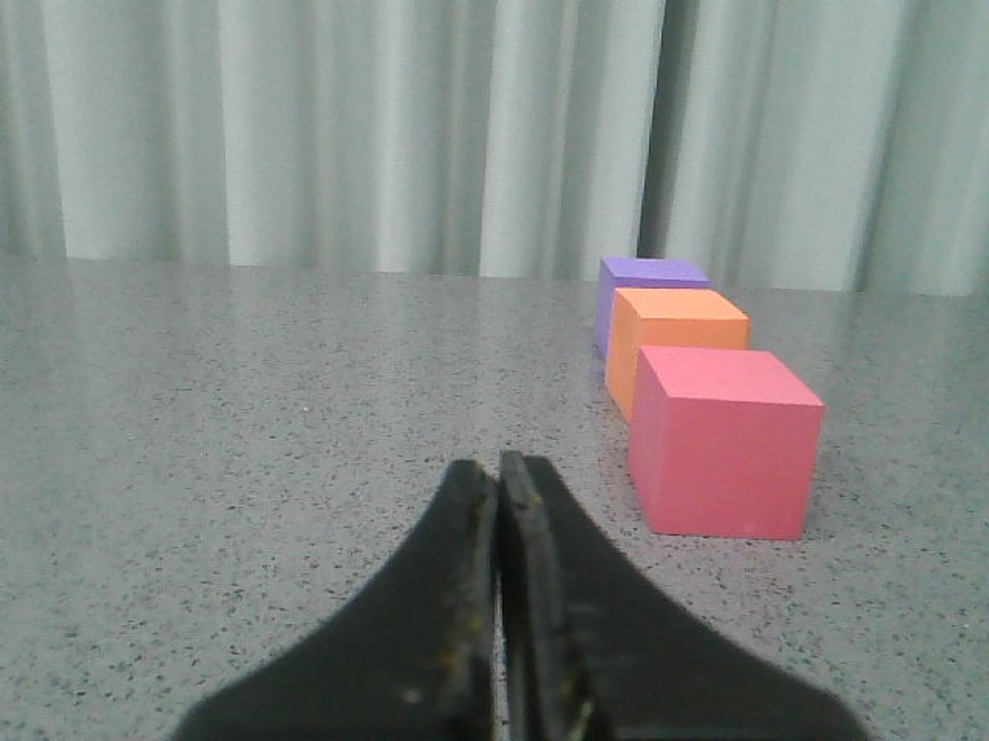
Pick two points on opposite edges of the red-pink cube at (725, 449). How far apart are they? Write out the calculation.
Actual size ≈ 8.1 cm
Opposite edges: (720, 535), (731, 350)
Size in the image = √((731 − 720)² + (535 − 350)²) = 185 px
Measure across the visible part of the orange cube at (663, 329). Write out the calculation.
Actual size ≈ 7.4 cm
Opposite edges: (608, 364), (719, 295)
Size in the image = √((719 − 608)² + (364 − 295)²) = 131 px
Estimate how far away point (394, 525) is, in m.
0.30
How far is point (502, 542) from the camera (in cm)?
11.2
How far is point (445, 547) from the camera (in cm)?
9.0
